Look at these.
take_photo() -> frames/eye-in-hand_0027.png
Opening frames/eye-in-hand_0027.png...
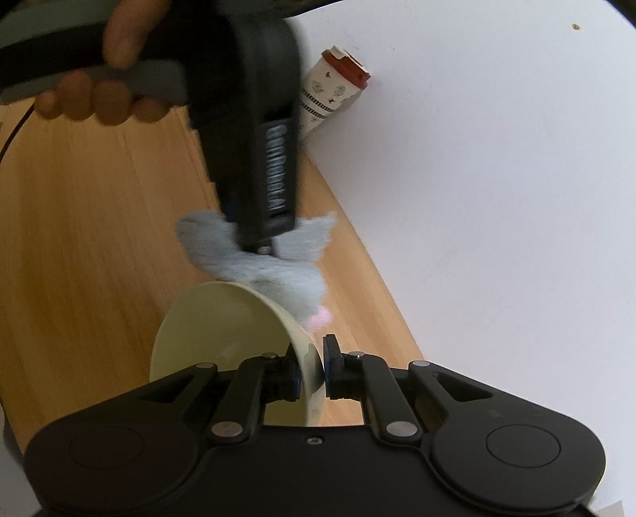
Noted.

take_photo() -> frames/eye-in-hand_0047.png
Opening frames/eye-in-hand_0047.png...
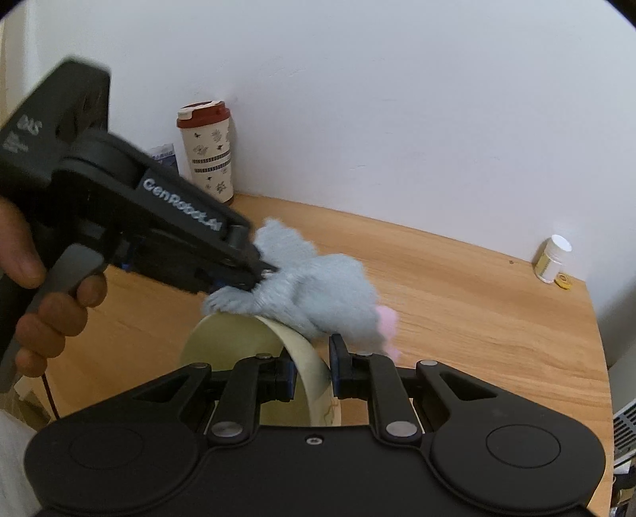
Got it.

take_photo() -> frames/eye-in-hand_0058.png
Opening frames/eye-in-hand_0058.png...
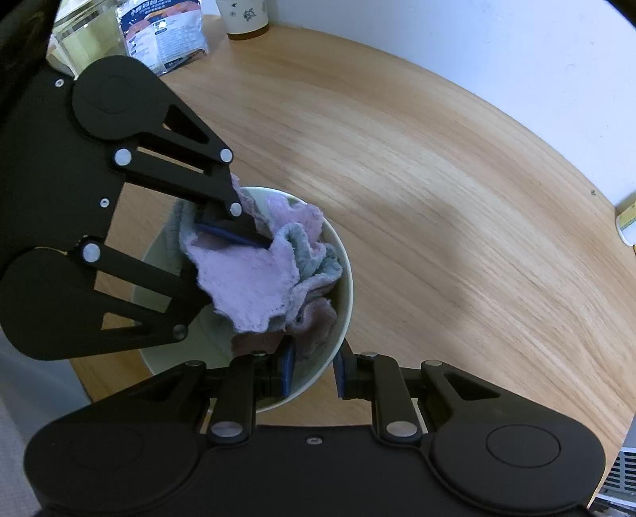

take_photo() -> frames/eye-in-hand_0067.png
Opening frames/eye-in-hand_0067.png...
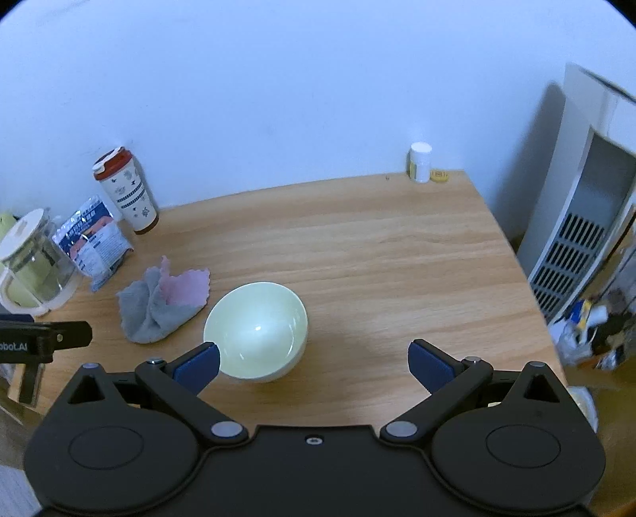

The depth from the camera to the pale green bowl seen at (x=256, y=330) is 33.5 cm.
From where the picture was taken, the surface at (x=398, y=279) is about 38.3 cm away.
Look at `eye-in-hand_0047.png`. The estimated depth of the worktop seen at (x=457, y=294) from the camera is 34.5 cm.
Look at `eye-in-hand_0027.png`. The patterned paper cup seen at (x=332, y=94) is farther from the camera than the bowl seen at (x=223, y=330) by 20.3 cm.
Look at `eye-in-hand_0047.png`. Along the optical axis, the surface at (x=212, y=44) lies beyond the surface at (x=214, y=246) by 21.6 cm.
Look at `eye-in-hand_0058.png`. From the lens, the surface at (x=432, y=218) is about 20.8 cm away.
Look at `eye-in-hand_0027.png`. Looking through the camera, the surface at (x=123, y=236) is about 28.1 cm away.
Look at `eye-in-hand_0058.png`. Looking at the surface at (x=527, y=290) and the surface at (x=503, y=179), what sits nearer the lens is the surface at (x=527, y=290).
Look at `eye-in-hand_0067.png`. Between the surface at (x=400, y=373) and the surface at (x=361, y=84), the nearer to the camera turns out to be the surface at (x=400, y=373).
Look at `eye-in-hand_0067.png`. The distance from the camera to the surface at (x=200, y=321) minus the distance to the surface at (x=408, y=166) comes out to -12.3 cm.
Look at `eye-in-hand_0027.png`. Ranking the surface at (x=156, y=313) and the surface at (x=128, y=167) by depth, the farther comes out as the surface at (x=128, y=167).
